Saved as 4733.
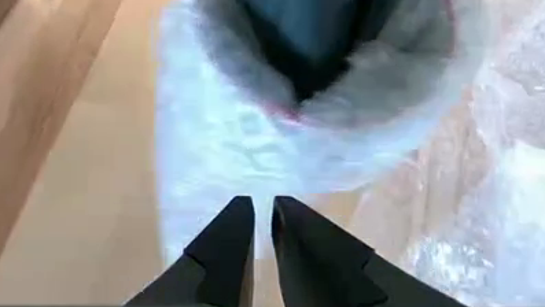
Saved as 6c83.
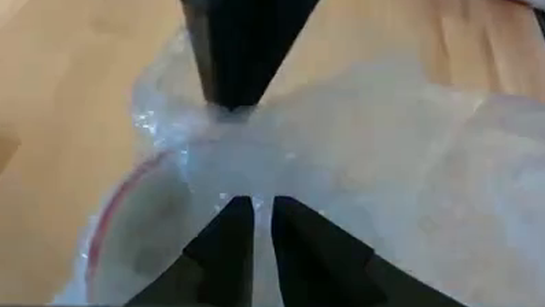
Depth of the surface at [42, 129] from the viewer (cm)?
24.5 cm.

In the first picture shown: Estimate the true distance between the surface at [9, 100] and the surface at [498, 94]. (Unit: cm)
28.0 cm.

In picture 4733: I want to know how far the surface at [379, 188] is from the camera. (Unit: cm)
24.1 cm.

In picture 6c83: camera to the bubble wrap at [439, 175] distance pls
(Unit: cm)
29.1 cm.

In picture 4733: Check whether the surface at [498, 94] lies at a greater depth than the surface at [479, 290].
Yes.

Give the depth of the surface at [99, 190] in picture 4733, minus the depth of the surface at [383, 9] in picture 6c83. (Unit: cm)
-20.1 cm.

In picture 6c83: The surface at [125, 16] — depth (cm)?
31.6 cm.

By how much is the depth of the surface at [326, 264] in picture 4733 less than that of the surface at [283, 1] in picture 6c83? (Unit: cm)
5.6 cm.

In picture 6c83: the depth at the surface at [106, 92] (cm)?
27.3 cm.

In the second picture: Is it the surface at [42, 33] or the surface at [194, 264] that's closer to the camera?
The surface at [194, 264].

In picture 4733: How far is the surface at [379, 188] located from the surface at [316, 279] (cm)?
17.4 cm.

